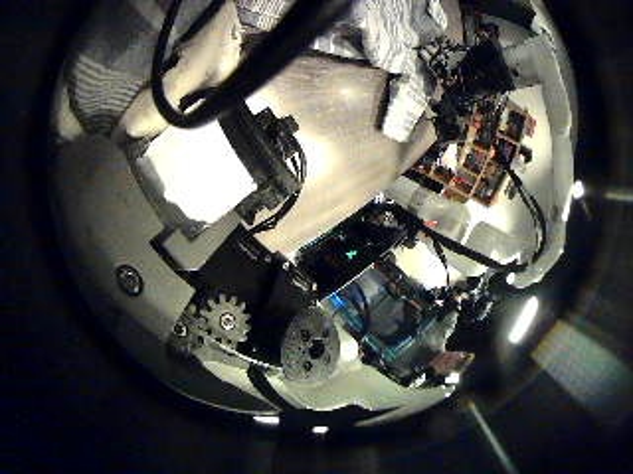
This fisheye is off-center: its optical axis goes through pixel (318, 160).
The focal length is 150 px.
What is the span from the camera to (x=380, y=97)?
0.705 ft

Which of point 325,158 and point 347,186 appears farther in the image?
point 347,186

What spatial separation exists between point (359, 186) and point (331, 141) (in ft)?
0.42

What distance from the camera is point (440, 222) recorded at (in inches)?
13.09

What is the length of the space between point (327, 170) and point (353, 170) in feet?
0.19

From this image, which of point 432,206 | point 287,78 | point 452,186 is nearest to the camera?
point 287,78

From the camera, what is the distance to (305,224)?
0.24m

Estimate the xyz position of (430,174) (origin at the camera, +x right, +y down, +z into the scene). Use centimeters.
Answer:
(185.7, 25.0, 213.0)

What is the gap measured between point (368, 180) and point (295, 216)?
0.525ft

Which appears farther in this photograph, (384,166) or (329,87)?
(384,166)

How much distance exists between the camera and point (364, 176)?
0.909ft

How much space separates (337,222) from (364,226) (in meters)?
0.29

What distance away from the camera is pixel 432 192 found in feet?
1.29

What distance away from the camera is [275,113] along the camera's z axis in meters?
0.14

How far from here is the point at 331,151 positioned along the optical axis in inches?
7.97

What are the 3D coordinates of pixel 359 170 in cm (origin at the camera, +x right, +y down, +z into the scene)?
(7.0, 1.9, 25.8)

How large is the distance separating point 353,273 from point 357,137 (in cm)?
41.2

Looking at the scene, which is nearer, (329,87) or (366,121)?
(329,87)

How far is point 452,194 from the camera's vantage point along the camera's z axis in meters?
1.91

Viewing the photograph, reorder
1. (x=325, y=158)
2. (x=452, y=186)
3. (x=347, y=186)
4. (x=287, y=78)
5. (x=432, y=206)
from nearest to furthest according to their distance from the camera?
(x=287, y=78) → (x=325, y=158) → (x=347, y=186) → (x=432, y=206) → (x=452, y=186)

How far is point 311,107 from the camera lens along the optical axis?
160mm

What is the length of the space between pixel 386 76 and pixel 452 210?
1.322ft

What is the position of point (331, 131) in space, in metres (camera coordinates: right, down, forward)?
(0.016, -0.036, 0.189)
